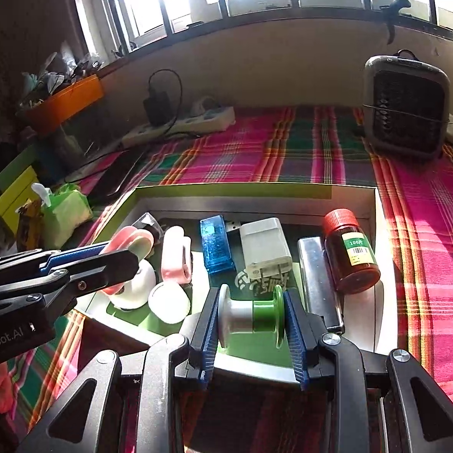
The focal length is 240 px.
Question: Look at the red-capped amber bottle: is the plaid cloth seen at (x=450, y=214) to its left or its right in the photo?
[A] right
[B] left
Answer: A

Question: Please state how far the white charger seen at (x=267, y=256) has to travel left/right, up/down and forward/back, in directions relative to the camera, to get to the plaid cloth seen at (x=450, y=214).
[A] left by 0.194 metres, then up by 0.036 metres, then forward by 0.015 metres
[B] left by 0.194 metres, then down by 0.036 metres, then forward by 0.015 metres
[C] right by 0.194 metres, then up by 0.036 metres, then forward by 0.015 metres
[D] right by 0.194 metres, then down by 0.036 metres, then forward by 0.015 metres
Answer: C

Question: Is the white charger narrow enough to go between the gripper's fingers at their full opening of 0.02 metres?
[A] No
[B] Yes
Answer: A

